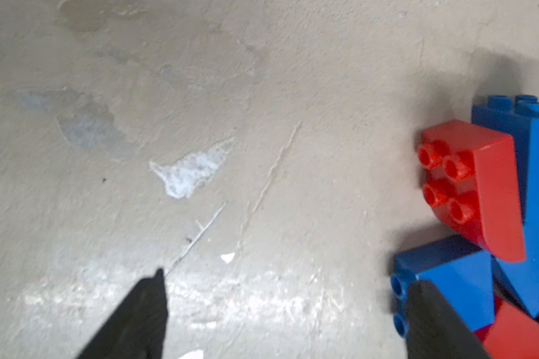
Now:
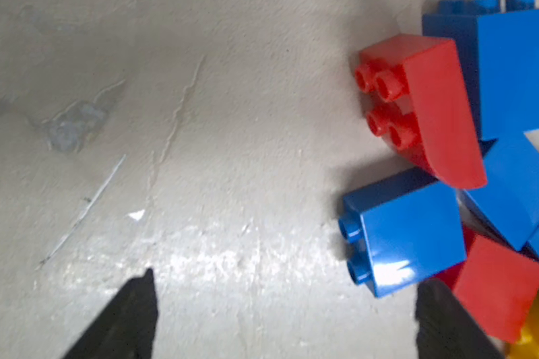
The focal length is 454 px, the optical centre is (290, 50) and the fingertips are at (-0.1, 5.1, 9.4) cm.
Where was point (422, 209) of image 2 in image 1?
[463, 275]
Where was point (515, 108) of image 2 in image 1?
out of view
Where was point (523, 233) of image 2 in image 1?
out of view
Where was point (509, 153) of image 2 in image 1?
[535, 233]
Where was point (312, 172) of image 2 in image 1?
[373, 232]
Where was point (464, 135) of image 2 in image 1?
[513, 216]
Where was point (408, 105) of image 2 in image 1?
[468, 186]
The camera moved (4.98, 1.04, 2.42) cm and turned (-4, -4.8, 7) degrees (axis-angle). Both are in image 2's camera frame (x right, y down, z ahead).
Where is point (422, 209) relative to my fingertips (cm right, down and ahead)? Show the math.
Match in image 1: (463, 275)
Lens distortion: small
Corrected for the turn = (463, 275) rotated by (4, 4.8, -7) degrees = (527, 220)
Parallax in x = 527 - 422 = 105 px
Pixels from centre = 527 - 290 = 237 px
Depth = (focal length * move right - pixels from centre * move ahead) / parallax = (454 * 4.98 - 237 * 2.42) / 105 = (2260.92 - 573.54) / 105 = 1687.38 / 105 = 16.1 cm
Right of the camera ≈ 4.7 cm
Down from the camera ≈ 5.3 cm
Offset = (right, down, depth) - fingertips = (4.7, 5.3, 16.1) - (-0.1, 5.1, 9.4) = (4.8, 0.2, 6.7) cm
Would the fingertips close on that exact spot? no
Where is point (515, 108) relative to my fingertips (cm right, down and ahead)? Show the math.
Match in image 1: out of view, so can't triangulate
Depth by eye ≈ 15.1 cm
Right of the camera = (x - centre x) * depth / focal length = (515 - 290) * 15.1 / 454 = 7.5 cm
Down from the camera = (y - centre y) * depth / focal length = (108 - 50) * 15.1 / 454 = 1.9 cm
Offset = (right, down, depth) - fingertips = (7.5, 1.9, 15.1) - (-0.1, 5.1, 9.4) = (7.6, -3.2, 5.7) cm
Would the fingertips close on that exact spot? no
